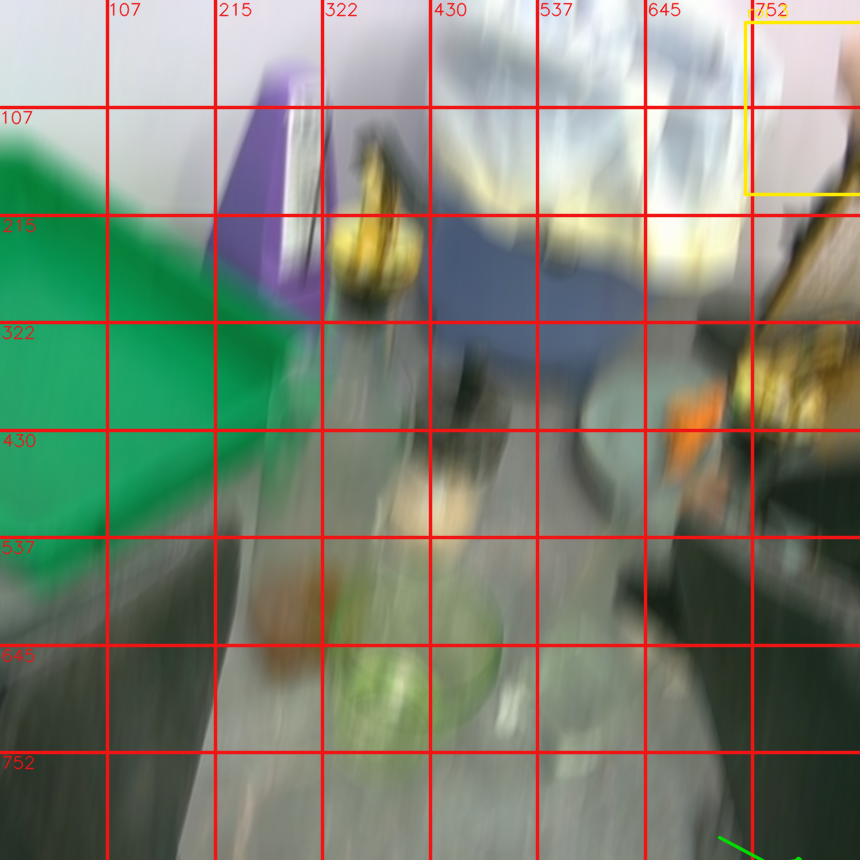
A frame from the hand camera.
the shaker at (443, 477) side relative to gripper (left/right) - left
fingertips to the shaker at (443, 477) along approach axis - 19.5 cm
